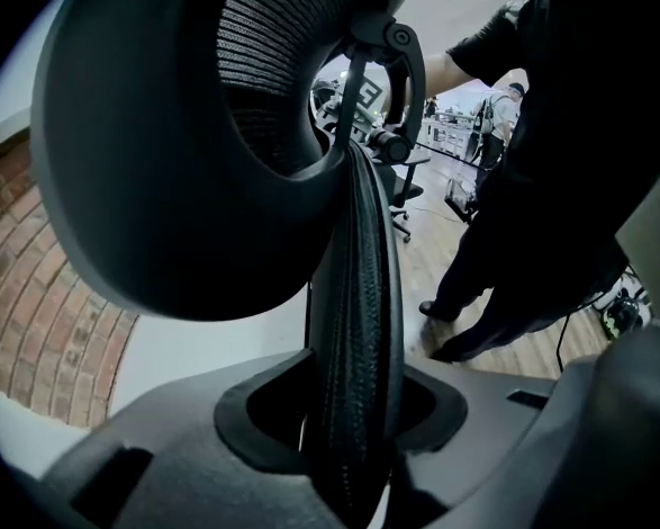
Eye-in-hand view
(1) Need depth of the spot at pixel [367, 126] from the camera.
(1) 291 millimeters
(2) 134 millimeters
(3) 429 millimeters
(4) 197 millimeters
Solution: 1
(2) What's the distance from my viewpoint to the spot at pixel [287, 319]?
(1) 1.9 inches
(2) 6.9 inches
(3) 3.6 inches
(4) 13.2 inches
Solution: 4
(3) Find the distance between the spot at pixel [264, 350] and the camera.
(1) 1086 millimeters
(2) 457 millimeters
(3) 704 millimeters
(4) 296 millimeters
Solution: 4
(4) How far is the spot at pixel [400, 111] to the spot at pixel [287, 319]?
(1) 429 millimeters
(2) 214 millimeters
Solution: 1
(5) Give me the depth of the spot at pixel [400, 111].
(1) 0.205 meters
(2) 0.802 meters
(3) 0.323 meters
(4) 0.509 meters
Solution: 1
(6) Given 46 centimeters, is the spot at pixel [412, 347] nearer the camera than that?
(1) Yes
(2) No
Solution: 2
